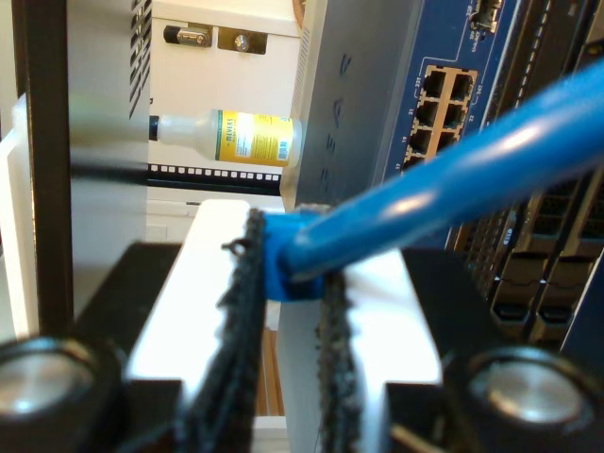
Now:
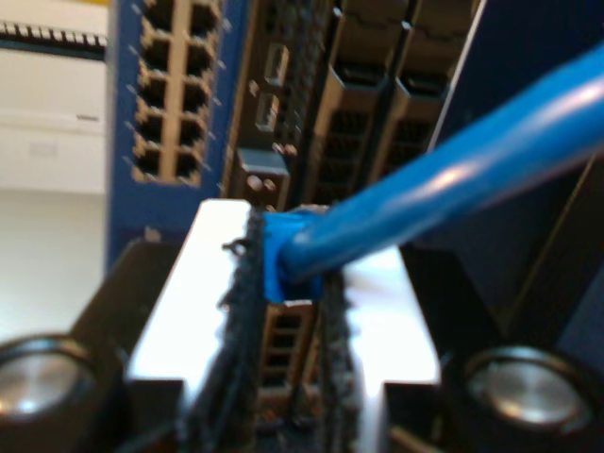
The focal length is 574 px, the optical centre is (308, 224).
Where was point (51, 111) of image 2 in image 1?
[163, 200]
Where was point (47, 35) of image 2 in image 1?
[199, 175]
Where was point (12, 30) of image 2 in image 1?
[172, 172]
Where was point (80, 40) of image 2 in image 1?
[225, 177]
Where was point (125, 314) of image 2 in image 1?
on the gripper
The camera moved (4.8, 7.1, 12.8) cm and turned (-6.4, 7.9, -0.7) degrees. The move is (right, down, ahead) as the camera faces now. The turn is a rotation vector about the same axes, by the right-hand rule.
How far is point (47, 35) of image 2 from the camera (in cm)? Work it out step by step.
Same point in image 1: (199, 175)
Lens distortion: small
Corrected for the turn = (199, 175) rotated by (6.4, -7.9, 0.7) degrees = (113, 104)
Disparity in y = 104 - 35 = 69 px
Pixels from centre = 104 - 224 = -120 px
Depth = (focal length * move down - pixels from centre * move ahead) / disparity = (574 * 7.1 - (-120) * 12.8) / 69 = (4075.4 - (-1536)) / 69 = 5611.4 / 69 = 81.3 cm
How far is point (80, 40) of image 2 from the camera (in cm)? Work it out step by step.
Same point in image 1: (225, 177)
Lens distortion: small
Corrected for the turn = (225, 177) rotated by (6.4, -7.9, 0.7) degrees = (141, 107)
Disparity in y = 107 - 40 = 67 px
Pixels from centre = 107 - 224 = -117 px
Depth = (focal length * move down - pixels from centre * move ahead) / disparity = (574 * 7.1 - (-117) * 12.8) / 67 = (4075.4 - (-1497.6)) / 67 = 5573 / 67 = 83.2 cm
